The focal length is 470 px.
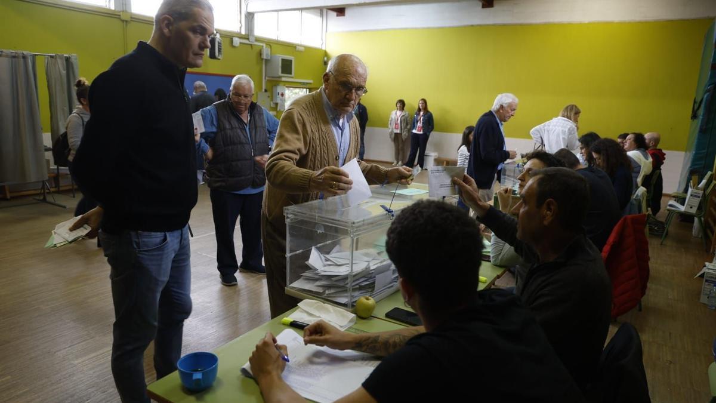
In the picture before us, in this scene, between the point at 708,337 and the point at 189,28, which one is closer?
the point at 189,28

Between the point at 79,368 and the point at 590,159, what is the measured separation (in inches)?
173

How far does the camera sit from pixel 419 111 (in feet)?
37.1

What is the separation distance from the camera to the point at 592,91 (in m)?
9.97

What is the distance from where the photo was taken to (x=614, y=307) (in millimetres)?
3412

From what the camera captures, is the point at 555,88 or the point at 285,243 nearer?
the point at 285,243

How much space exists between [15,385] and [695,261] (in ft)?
19.8

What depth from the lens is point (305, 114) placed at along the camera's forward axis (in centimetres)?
211

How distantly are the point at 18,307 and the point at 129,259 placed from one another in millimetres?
2346

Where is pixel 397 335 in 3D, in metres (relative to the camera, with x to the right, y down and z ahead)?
(0.12, 0.40, 1.41)

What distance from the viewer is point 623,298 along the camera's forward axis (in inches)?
132

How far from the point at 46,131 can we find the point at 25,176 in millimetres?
1151

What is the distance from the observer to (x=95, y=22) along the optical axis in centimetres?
738

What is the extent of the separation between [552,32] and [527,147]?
249 cm

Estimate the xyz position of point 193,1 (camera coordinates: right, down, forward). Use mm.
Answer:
(-570, -691, 1623)

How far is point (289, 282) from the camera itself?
6.50 ft

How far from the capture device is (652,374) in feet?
9.37

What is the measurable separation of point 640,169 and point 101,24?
26.4 ft

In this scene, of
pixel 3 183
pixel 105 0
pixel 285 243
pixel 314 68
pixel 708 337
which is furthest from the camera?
pixel 314 68

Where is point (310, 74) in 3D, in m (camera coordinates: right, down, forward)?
(-1.24, -3.32, 12.32)

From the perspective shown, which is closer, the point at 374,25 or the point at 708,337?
the point at 708,337

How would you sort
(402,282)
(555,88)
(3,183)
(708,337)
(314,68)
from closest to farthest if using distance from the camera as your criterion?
(402,282) < (708,337) < (3,183) < (555,88) < (314,68)

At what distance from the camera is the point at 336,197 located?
2.14m
